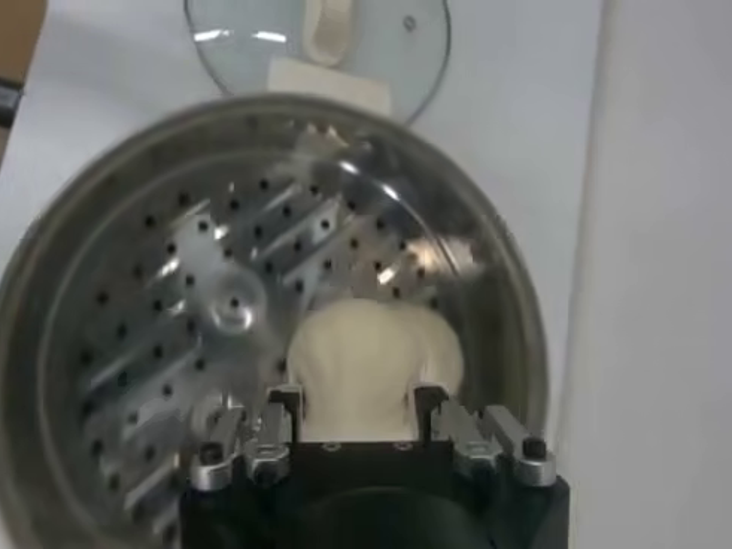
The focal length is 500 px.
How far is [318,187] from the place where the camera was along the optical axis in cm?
33.5

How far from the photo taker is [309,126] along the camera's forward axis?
286mm

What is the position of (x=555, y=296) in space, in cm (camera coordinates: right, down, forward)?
(20.4, 2.3, 54.8)

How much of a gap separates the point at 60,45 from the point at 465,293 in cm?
42.4

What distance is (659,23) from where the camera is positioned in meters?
0.577

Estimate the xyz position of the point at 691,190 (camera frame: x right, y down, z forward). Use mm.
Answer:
(309, -80, 490)

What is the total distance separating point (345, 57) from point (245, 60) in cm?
10.4

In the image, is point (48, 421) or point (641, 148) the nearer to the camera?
point (48, 421)

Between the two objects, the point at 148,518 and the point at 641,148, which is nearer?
the point at 148,518

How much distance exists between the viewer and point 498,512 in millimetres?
141

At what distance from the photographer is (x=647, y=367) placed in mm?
493

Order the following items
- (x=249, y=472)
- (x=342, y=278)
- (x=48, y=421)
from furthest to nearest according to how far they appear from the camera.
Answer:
1. (x=342, y=278)
2. (x=48, y=421)
3. (x=249, y=472)

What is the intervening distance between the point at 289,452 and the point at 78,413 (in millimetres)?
182

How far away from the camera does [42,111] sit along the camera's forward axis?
0.423 m

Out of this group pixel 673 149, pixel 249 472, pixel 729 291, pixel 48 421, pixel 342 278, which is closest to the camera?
pixel 249 472

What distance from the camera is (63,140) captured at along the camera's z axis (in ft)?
1.396

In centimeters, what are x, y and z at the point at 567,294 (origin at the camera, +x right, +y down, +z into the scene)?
(21.8, 2.2, 55.3)

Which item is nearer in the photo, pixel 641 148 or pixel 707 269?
pixel 707 269

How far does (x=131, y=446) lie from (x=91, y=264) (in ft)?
0.359

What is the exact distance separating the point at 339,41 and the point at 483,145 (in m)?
0.188

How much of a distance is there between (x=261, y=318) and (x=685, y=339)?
0.396 metres

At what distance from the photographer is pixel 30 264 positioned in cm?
22.2

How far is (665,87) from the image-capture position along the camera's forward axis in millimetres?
546
